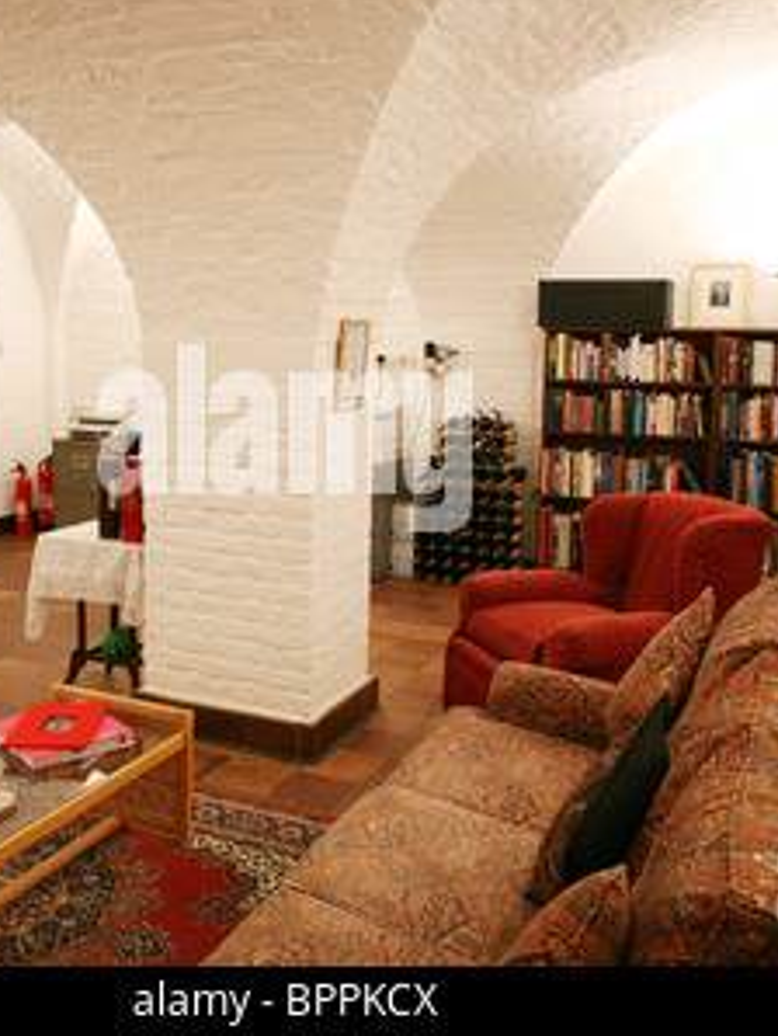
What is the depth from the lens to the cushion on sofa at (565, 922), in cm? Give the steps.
Opposite edges: (505, 951), (626, 951)
Physical size parallel to the image plane ≈ 16.7 cm
Size in the image = 626 - 505 = 121 px
Focal length ≈ 1010 px
Depth = focal length × physical size / size in the image = 1010 × 16.7 / 121 = 139.4 cm
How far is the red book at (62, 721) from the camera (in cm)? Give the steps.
Opposite edges: (13, 725), (102, 724)
Physical size parallel to the image plane ≈ 27.1 cm
Size in the image = √((102 - 13)² + (725 - 724)²) = 89 px
Depth = focal length × physical size / size in the image = 1010 × 27.1 / 89 = 307.5 cm
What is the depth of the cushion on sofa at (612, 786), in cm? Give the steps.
Opposite edges: (673, 721), (530, 895)
Physical size parallel to the image plane ≈ 42.7 cm
Size in the image = √((673 - 530)² + (895 - 721)²) = 225 px
Depth = focal length × physical size / size in the image = 1010 × 42.7 / 225 = 191.7 cm
